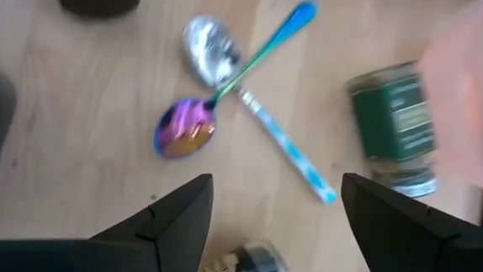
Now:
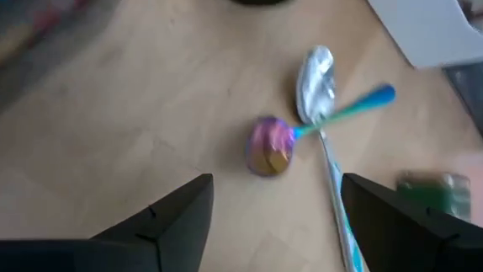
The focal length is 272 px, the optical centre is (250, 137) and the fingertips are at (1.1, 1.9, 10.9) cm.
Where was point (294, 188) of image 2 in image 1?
[232, 146]
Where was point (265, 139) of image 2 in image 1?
[180, 125]
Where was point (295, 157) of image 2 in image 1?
[221, 120]
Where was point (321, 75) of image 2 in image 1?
[205, 45]
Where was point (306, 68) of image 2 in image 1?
[189, 46]
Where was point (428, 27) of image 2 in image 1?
out of view
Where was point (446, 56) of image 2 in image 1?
out of view
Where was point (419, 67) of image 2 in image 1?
out of view
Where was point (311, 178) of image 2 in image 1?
[247, 129]
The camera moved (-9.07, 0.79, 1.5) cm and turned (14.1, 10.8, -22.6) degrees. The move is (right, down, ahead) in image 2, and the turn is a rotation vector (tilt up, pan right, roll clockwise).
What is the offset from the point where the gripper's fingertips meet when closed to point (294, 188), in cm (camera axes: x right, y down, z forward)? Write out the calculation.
Match in image 1: (232, 146)
Lens distortion: small
Corrected for the turn = (232, 146) rotated by (-14.1, -10.8, 22.6) degrees = (163, 196)
Shift in x = 163 - 294 = -131 px
Pixels from centre = 163 - 250 = -87 px
Depth = (focal length * move right - pixels from centre * move ahead) / shift = (272 * (-9.07) - (-87) * 1.5) / (-131) = (-2467.04 - (-130.5)) / (-131) = -2336.54 / (-131) = 17.8 cm
Right of the camera = (x - centre x) * depth / focal length = (294 - 250) * 17.8 / 272 = 2.9 cm
Down from the camera = (y - centre y) * depth / focal length = (188 - 137) * 17.8 / 272 = 3.3 cm
Offset = (right, down, depth) - fingertips = (2.9, 3.3, 17.8) - (1.1, 1.9, 10.9) = (1.8, 1.4, 6.9) cm
Between the fingers? no
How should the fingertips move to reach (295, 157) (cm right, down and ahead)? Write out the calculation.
Match in image 1: (221, 120)
Lens distortion: small
Corrected for the turn = (221, 120) rotated by (-14.1, -10.8, 22.6) degrees = (164, 166)
Shift in x = 164 - 295 = -131 px
Pixels from centre = 164 - 250 = -86 px
Depth = (focal length * move right - pixels from centre * move ahead) / shift = (272 * (-9.07) - (-86) * 1.5) / (-131) = (-2467.04 - (-129)) / (-131) = -2338.04 / (-131) = 17.8 cm
Right of the camera = (x - centre x) * depth / focal length = (295 - 250) * 17.8 / 272 = 2.9 cm
Down from the camera = (y - centre y) * depth / focal length = (157 - 137) * 17.8 / 272 = 1.3 cm
Offset = (right, down, depth) - fingertips = (2.9, 1.3, 17.8) - (1.1, 1.9, 10.9) = (1.8, -0.6, 6.9) cm
Between the fingers? no
